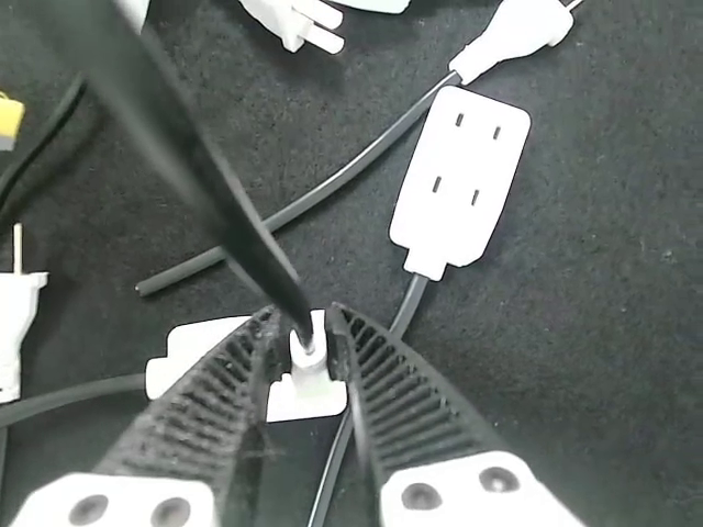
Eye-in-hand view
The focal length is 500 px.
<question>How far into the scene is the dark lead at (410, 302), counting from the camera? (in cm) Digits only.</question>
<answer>15.8</answer>
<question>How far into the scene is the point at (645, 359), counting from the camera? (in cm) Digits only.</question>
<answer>16.1</answer>
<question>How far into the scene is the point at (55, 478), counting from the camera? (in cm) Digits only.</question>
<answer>15.1</answer>
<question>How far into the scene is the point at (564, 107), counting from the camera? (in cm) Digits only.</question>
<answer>17.0</answer>
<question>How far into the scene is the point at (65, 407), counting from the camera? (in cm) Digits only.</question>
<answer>15.4</answer>
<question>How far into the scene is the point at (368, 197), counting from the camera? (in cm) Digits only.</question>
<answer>16.4</answer>
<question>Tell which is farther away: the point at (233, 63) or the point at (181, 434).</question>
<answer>point at (233, 63)</answer>
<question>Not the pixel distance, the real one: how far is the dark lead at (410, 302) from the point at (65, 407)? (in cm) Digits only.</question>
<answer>11.1</answer>
